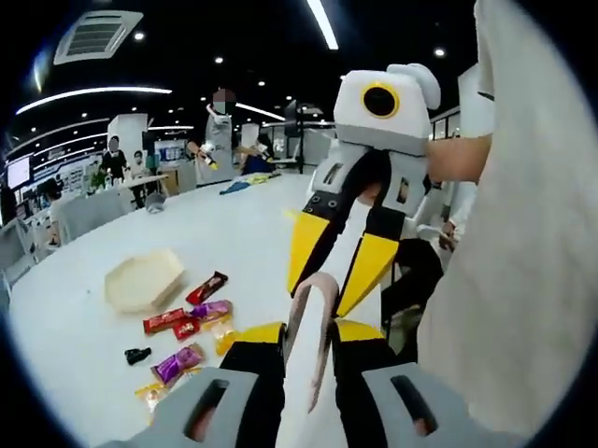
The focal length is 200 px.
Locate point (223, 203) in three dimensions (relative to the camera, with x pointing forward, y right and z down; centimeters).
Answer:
(88.2, -38.4, -12.3)

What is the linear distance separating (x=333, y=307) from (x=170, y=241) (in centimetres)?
59.0

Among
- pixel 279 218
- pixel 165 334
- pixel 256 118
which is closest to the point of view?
pixel 165 334

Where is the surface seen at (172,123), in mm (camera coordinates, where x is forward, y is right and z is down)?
(4138, -3800, -3053)

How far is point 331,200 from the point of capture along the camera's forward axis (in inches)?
4.94

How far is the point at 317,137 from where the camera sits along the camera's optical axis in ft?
17.19

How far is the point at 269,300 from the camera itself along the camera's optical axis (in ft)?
1.08

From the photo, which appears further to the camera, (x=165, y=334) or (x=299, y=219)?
(x=165, y=334)

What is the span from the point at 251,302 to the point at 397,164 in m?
0.30

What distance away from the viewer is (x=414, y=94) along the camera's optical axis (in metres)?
0.10

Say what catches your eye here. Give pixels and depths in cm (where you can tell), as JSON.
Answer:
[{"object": "white table", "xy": [112, 355]}, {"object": "cream hexagonal tray", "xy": [142, 280], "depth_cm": 31.6}, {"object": "desk", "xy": [224, 233], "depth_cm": 57.9}]

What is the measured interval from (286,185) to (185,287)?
1.09m

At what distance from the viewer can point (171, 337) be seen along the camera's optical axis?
0.22m

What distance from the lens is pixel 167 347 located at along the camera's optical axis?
20.0cm

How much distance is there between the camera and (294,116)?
1.88 metres

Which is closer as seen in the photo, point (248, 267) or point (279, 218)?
point (248, 267)

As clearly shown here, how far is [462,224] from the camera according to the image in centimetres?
79.2

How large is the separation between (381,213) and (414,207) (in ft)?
0.08
